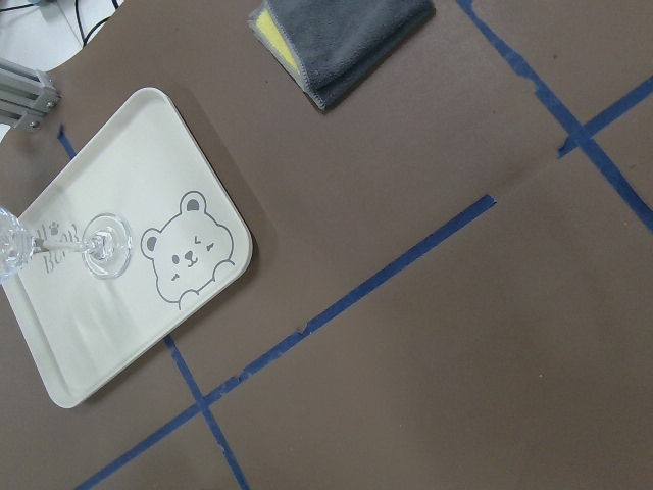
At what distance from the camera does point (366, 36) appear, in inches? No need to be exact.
The camera is 15 in from point (366, 36).
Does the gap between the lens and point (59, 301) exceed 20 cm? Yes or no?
yes
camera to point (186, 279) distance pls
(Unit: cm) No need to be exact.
Maybe 46 cm.
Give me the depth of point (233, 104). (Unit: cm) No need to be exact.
Depth: 45 cm.
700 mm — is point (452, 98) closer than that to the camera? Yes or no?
yes
